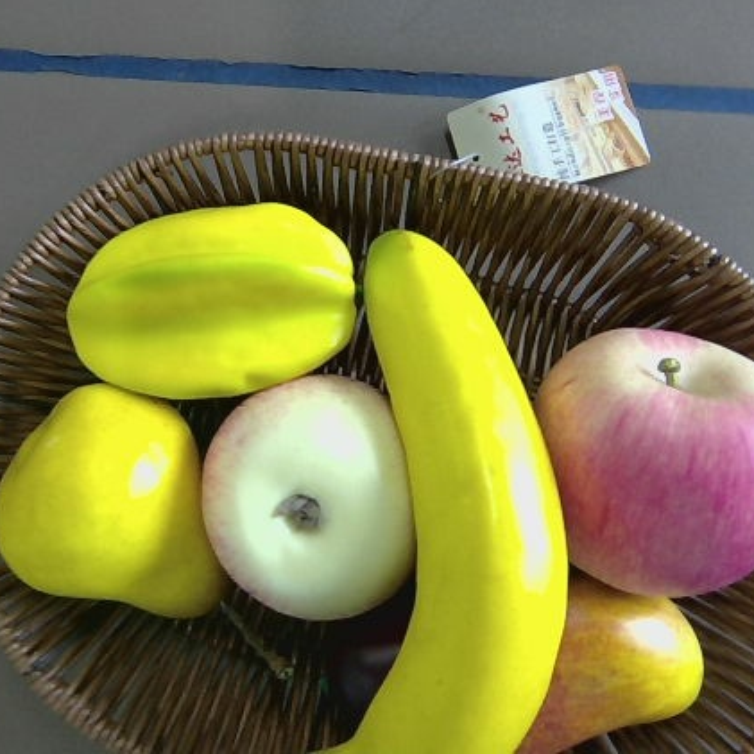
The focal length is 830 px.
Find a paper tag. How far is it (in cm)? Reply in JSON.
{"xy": [568, 128], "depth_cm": 32.6}
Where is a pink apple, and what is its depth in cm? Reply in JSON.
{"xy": [676, 439], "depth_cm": 23.5}
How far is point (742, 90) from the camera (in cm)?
32.7
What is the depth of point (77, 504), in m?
0.266
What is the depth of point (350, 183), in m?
0.307
